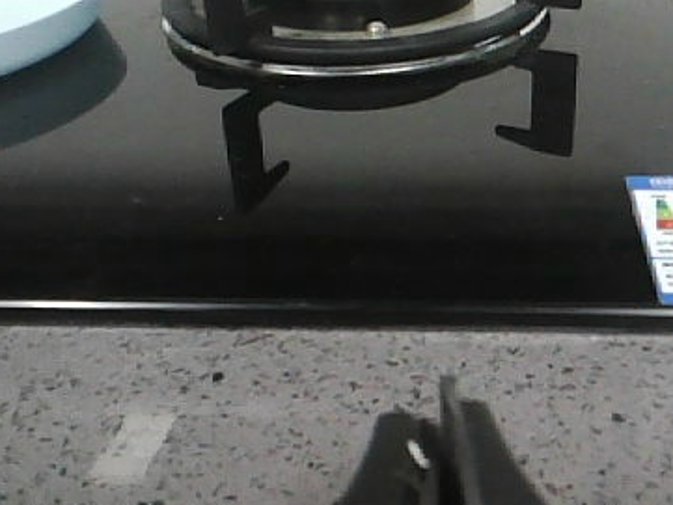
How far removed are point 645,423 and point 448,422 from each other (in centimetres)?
10.6

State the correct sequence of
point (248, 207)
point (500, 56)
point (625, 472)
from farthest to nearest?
point (500, 56) > point (248, 207) > point (625, 472)

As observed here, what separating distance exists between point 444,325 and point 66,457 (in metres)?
0.09

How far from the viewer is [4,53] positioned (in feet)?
1.18

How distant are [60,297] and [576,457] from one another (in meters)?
0.14

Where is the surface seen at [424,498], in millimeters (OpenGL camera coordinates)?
(9, -24, -90)

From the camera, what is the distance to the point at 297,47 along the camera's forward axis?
0.36 metres

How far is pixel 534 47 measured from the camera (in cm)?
37.6

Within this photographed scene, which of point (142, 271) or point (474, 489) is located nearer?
point (474, 489)

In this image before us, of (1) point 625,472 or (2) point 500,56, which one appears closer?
(1) point 625,472

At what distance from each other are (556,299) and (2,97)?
235 millimetres

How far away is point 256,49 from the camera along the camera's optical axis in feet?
1.19

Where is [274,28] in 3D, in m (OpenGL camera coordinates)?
(-0.026, 0.094, -0.387)

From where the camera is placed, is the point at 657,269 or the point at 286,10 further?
the point at 286,10

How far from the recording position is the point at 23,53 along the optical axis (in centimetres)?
36.7

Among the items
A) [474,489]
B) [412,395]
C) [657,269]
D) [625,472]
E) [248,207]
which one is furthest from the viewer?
[248,207]

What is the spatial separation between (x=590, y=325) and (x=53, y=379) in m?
0.13

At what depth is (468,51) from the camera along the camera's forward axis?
0.37 m

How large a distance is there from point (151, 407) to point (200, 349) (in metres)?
0.02

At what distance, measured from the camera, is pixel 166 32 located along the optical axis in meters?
0.41

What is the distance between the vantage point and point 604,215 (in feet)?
0.85

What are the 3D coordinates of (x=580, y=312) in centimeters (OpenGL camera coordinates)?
(6.0, -1.5, -22.3)

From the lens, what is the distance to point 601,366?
215mm
